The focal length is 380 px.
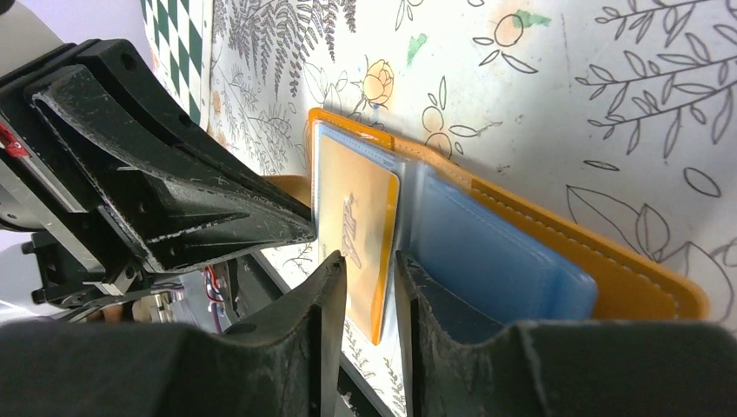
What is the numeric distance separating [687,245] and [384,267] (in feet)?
0.305

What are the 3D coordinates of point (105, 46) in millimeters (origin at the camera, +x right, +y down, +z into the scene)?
(-110, -69, 153)

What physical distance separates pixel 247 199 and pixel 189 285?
580mm

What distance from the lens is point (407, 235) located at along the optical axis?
0.135 metres

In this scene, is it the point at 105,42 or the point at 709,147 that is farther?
the point at 105,42

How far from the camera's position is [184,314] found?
70.7cm

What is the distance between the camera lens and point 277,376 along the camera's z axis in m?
0.049

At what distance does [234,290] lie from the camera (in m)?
0.380

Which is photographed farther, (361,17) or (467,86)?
(361,17)

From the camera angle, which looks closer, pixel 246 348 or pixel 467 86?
pixel 246 348

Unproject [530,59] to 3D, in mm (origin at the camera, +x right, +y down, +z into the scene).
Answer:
(41, -39, 96)

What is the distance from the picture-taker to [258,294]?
13.02 inches

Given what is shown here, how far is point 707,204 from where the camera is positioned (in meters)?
0.074

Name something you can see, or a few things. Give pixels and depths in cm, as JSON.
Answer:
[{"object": "light blue card", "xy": [495, 252], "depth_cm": 10.1}, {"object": "beige card", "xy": [356, 217], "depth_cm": 15.5}]

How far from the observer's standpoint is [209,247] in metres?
0.196

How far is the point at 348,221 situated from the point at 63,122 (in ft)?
0.371

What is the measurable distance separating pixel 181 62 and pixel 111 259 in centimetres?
27.6

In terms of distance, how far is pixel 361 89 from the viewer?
155mm
